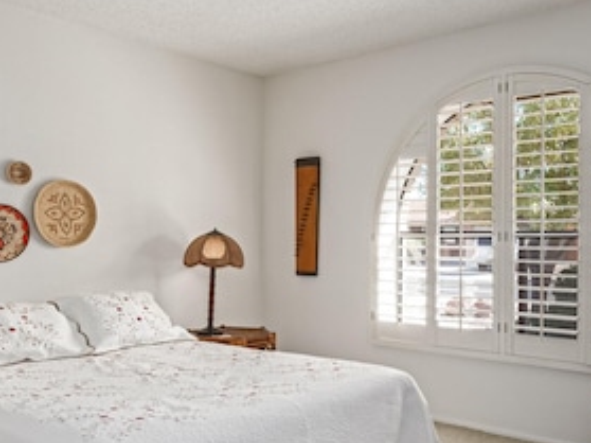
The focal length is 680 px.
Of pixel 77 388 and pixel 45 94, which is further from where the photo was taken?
pixel 45 94

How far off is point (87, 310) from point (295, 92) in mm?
2447

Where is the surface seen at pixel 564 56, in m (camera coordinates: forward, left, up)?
(3.92, -1.57, 0.96)

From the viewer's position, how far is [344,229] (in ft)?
16.3

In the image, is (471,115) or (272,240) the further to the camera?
(272,240)

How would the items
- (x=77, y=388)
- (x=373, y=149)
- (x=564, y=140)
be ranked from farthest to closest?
(x=373, y=149), (x=564, y=140), (x=77, y=388)

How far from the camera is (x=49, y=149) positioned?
4.16 metres

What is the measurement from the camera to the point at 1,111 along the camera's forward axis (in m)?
3.96

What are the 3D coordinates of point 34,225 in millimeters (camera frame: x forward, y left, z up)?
(4055, 1536, -29)

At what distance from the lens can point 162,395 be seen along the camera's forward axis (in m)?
2.72

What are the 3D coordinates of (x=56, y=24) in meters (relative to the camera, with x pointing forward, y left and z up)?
(4.21, 1.45, 1.20)

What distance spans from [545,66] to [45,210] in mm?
3083

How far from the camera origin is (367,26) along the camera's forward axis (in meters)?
4.33

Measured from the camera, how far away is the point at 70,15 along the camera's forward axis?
13.7 ft

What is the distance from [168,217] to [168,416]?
2.55 metres

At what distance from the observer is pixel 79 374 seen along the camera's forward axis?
3126 mm

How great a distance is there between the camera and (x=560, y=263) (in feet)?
12.6

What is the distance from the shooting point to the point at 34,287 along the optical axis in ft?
13.3

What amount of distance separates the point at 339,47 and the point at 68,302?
2.49 metres

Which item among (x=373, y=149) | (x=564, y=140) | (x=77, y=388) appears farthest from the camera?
(x=373, y=149)

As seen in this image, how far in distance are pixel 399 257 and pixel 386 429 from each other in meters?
1.81

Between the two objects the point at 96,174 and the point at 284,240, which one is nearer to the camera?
the point at 96,174

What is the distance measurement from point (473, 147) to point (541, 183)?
0.52 m
